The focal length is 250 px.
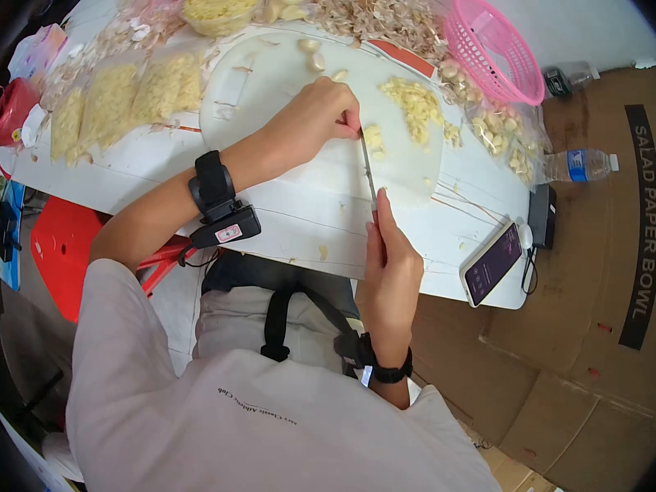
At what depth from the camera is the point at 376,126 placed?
0.286 meters

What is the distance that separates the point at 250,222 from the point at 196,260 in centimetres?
79.2

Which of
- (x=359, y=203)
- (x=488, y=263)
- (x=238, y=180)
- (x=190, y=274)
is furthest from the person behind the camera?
(x=190, y=274)

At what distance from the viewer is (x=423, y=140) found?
0.304m

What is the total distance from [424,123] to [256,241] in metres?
0.268

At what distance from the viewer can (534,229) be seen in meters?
0.375

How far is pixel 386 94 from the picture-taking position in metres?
0.289

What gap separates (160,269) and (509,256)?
0.925 m

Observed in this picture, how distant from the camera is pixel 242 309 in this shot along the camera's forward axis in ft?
1.196

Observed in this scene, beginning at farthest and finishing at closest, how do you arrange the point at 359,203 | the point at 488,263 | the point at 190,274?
the point at 190,274, the point at 488,263, the point at 359,203

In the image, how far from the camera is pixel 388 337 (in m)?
0.238

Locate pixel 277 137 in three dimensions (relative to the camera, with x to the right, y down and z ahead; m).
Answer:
(-0.042, -0.090, 0.192)

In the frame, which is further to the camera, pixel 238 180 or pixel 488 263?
pixel 488 263

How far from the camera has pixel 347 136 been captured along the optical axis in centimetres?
26.0

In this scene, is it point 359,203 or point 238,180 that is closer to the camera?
point 238,180

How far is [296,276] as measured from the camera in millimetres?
444

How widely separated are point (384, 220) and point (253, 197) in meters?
0.142

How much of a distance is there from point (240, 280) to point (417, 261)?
28.5 centimetres

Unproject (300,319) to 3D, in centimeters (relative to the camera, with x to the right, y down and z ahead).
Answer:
(-4.3, 11.4, 37.7)

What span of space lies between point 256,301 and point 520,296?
522 mm

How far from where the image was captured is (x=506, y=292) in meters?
0.421

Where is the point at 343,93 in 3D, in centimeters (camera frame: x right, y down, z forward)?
(1.3, -13.4, 19.2)
